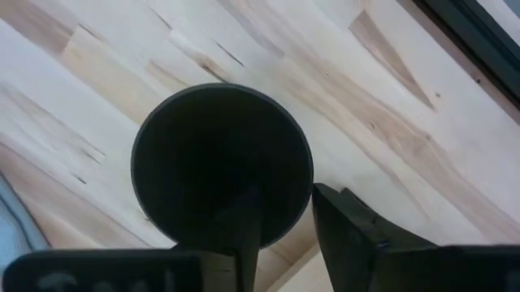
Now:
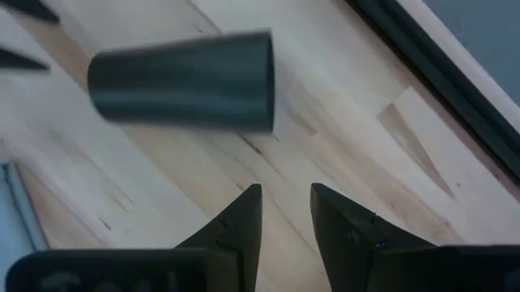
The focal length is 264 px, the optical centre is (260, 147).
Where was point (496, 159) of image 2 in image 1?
[478, 62]
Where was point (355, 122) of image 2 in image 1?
[325, 38]
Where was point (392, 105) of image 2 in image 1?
[364, 12]
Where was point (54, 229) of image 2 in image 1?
[29, 190]
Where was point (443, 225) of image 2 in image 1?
[424, 139]
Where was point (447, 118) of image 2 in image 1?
[425, 21]
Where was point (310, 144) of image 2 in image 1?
[280, 68]
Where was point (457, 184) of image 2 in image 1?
[438, 94]
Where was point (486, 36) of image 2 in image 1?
out of view
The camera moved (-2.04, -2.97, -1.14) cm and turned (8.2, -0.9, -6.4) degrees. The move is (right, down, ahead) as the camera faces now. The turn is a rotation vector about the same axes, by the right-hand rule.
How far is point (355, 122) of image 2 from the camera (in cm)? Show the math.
Match in image 1: (325, 38)
Lens distortion: small
Without the rotation = (325, 38) rotated by (-8.2, 0.9, 6.4) degrees = (336, 87)
Shift in y = 87 - 122 = -35 px
Pixels from centre = 87 - 147 = -60 px
Depth = (focal length * move down - pixels from centre * move ahead) / shift = (264 * (-2.97) - (-60) * (-1.14)) / (-35) = (-784.08 - 68.4) / (-35) = -852.48 / (-35) = 24.4 cm
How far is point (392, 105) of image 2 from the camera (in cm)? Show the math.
Match in image 1: (364, 12)
Lens distortion: small
Without the rotation = (364, 12) rotated by (-8.2, 0.9, 6.4) degrees = (374, 68)
Shift in y = 68 - 105 = -37 px
Pixels from centre = 68 - 147 = -79 px
Depth = (focal length * move down - pixels from centre * move ahead) / shift = (264 * (-2.97) - (-79) * (-1.14)) / (-37) = (-784.08 - 90.06) / (-37) = -874.14 / (-37) = 23.6 cm
